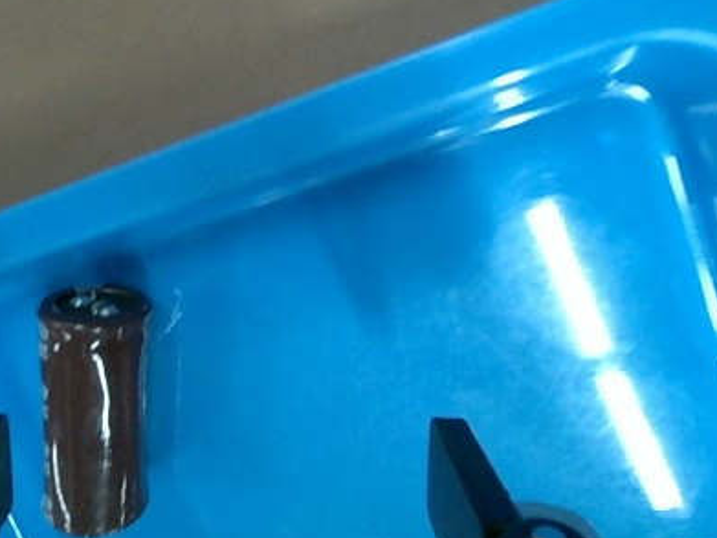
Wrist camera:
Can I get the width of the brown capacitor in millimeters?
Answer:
25 mm.
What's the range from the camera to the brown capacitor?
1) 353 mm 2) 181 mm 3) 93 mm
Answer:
2) 181 mm
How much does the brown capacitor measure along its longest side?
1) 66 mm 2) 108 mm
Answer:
1) 66 mm
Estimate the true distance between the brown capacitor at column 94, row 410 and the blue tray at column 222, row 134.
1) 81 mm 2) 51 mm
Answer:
1) 81 mm
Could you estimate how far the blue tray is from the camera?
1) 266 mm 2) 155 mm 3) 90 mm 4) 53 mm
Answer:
2) 155 mm
